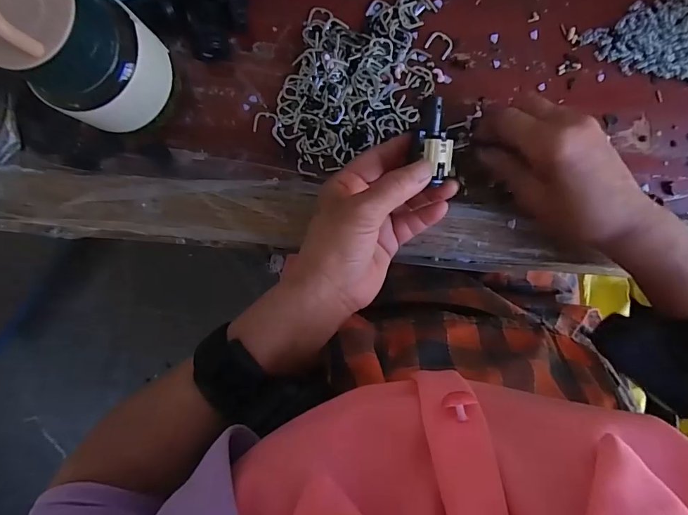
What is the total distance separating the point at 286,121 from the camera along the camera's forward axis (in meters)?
0.303

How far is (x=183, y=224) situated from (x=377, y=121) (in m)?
0.167

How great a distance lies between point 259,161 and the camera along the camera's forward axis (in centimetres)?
30.7

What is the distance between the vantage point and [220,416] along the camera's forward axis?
0.230 metres

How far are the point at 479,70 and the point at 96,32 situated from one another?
0.260 metres

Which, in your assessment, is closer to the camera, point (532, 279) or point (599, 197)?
point (599, 197)

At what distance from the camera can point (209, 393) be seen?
227mm

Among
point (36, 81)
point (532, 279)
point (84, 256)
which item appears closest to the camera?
point (36, 81)

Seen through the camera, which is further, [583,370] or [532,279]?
[532,279]

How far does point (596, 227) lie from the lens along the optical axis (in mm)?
239

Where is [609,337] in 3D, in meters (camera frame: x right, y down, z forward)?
(0.176, 0.053, 0.269)

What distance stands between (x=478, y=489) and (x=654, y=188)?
11.29 inches

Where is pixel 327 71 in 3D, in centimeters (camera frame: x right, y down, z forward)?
(-1.3, -14.1, 29.7)

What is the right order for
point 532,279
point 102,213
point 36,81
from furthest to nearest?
1. point 532,279
2. point 102,213
3. point 36,81

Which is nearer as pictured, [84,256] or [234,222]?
[234,222]

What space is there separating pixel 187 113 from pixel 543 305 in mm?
362

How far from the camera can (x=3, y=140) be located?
0.295 metres

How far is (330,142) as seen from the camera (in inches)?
11.87

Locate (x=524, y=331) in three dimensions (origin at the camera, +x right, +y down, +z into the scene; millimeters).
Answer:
(143, 58, 320)

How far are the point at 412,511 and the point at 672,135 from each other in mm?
336

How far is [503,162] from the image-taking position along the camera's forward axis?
268 millimetres

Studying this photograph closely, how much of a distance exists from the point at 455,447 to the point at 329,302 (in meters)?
0.104

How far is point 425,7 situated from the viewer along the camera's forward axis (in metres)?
0.303
